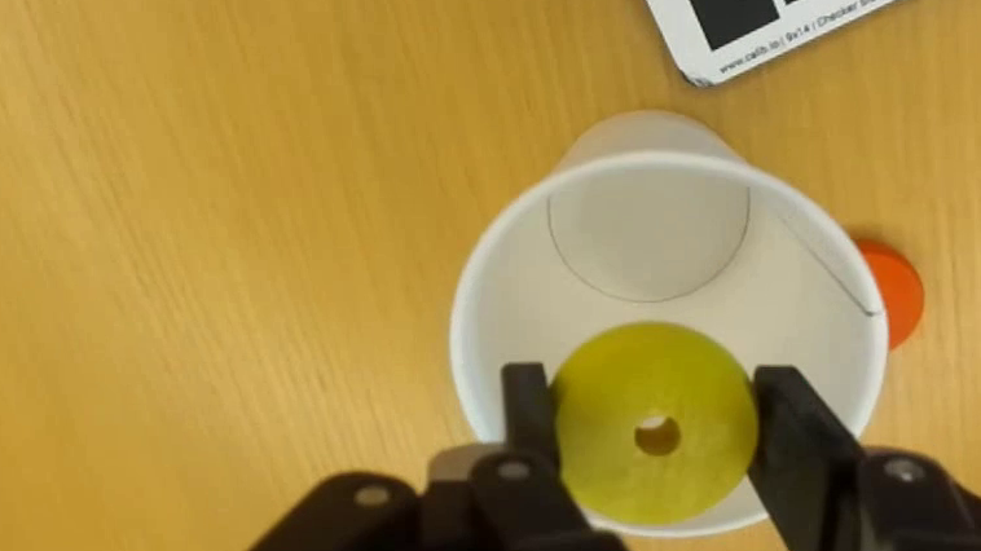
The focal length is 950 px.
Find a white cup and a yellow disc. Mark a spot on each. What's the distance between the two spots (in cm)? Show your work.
White cup: at (646, 241), depth ~ 29.0 cm
Yellow disc: at (642, 374), depth ~ 15.8 cm
Offset across the image ~ 3.8 cm
Depth offset = 29.0 - 15.8 = 13.2 cm
Distance = sqrt(offset across the image**2 + depth offset**2) = sqrt(3.8**2 + 13.2**2) = 13.7 cm
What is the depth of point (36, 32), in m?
0.298
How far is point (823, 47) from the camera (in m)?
0.269
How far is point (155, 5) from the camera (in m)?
0.289
